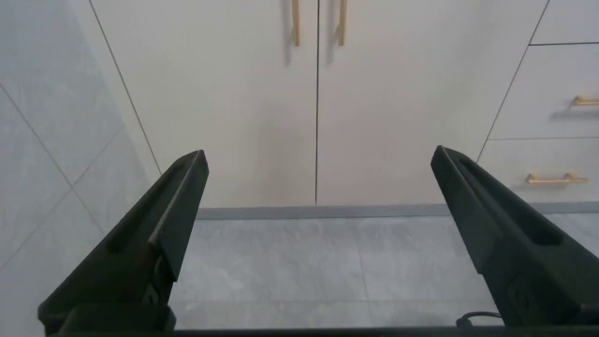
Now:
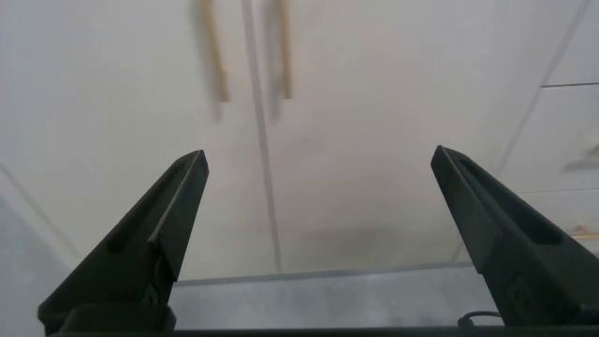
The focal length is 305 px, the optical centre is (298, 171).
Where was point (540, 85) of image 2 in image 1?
[528, 44]
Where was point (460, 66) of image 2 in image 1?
[465, 25]
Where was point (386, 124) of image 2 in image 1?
[410, 70]
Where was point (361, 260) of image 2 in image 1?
[384, 196]
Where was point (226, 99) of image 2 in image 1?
[297, 43]
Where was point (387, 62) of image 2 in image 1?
[412, 20]
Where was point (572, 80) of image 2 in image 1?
[550, 38]
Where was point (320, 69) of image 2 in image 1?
[366, 24]
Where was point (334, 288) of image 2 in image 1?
[359, 226]
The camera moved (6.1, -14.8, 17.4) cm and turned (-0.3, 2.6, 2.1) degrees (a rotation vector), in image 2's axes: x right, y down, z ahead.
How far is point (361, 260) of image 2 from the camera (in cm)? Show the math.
Match in image 1: (384, 196)
Lens distortion: small
Without the rotation = (384, 196) rotated by (0.3, -2.6, -2.1) degrees = (370, 191)
Shift in y = 191 - 260 = -69 px
Pixels from centre = 191 - 171 = 20 px
Depth = (focal length * move down - pixels from centre * move ahead) / shift = (305 * (-14.8) - 20 * 17.4) / (-69) = (-4514 - 348) / (-69) = -4862 / (-69) = 70.5 cm
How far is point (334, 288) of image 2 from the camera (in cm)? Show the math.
Match in image 1: (359, 226)
Lens distortion: small
Without the rotation = (359, 226) rotated by (0.3, -2.6, -2.1) degrees = (347, 222)
Shift in y = 222 - 288 = -66 px
Pixels from centre = 222 - 171 = 51 px
Depth = (focal length * move down - pixels from centre * move ahead) / shift = (305 * (-14.8) - 51 * 17.4) / (-66) = (-4514 - 887.4) / (-66) = -5401.4 / (-66) = 81.8 cm
